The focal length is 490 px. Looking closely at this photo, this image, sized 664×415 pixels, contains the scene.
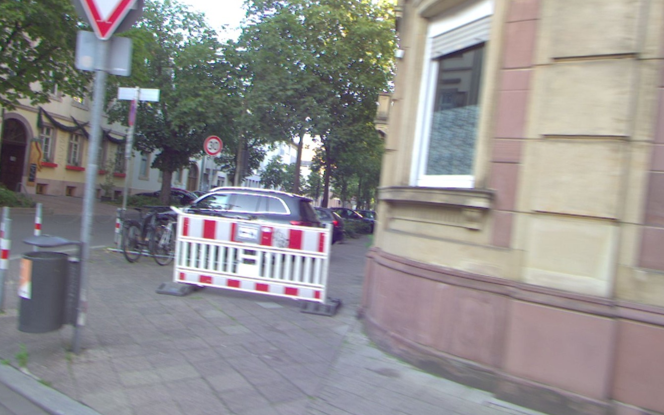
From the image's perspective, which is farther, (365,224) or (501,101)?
(365,224)

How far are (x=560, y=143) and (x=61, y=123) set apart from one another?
95.8 feet

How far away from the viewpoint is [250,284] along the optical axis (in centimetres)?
645

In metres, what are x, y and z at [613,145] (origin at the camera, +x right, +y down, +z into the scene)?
(2.14, -0.46, 3.89)

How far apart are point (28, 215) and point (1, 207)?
87cm

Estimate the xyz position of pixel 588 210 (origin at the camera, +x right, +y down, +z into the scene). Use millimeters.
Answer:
(1978, 25, 3934)

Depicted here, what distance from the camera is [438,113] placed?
18.6 feet

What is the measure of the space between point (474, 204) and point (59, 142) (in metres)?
28.6

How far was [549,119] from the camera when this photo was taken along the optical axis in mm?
4123

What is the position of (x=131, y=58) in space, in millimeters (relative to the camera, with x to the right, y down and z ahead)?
(-1738, -1234, 4164)

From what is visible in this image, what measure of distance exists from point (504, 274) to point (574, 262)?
56cm

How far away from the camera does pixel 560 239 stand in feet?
13.2

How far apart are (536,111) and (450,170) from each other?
1363mm

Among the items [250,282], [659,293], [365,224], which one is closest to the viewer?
[659,293]

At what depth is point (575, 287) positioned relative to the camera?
13.0 ft

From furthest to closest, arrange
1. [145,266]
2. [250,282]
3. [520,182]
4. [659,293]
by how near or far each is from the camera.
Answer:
[145,266]
[250,282]
[520,182]
[659,293]

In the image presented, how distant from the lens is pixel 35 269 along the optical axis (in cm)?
723

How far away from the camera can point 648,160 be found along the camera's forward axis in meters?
3.85

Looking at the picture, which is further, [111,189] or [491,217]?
[111,189]

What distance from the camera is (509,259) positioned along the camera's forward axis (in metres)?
4.30

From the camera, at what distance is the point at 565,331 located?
3910mm

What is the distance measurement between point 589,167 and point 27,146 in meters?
28.1

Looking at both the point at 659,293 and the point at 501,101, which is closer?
the point at 659,293
